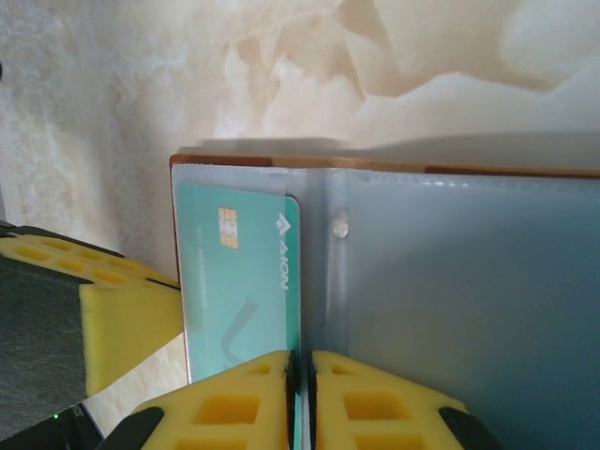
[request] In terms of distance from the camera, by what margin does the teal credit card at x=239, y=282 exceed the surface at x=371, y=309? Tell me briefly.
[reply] 0.028 m, approximately.
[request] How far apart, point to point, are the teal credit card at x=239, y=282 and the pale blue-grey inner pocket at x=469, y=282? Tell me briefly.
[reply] Straight line: 0.067 m.
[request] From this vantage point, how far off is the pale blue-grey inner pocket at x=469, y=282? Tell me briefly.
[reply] Approximately 0.067 m.
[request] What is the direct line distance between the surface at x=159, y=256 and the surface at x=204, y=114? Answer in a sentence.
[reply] My estimate is 0.072 m.
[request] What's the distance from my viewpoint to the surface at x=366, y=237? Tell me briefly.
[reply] Approximately 0.083 m.
